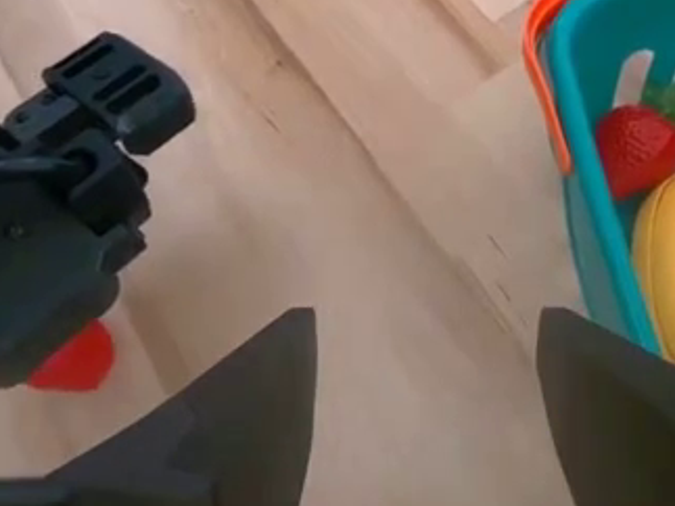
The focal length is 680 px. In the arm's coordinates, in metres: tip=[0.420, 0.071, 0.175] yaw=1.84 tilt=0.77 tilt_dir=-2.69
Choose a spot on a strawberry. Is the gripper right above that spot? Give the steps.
Strawberry: at (640, 128)
Where the gripper would land: (480, 430)
Error right in the picture ≈ 0.073 m
Error up in the picture ≈ 0.115 m
Picture right, in the arm's axes = (cos(yaw), sin(yaw)) = (cos(1.84), sin(1.84)) = (-0.266, 0.964)
Picture up, in the arm's axes = (-sin(yaw), cos(yaw)) = (-0.964, -0.266)
Move = error right * picture right + error up * picture up = 0.073 * (-0.266, 0.964) + 0.115 * (-0.964, -0.266) = (-0.130, 0.040) m
Target = tip + move = (0.420, 0.071) + (-0.130, 0.040) = (0.290, 0.111) m
Length of the move = sqrt((-0.130)^2 + 0.040^2) = 0.136 m
Lined up (within 0.02 m)? 0.136 >= 0.02, so no
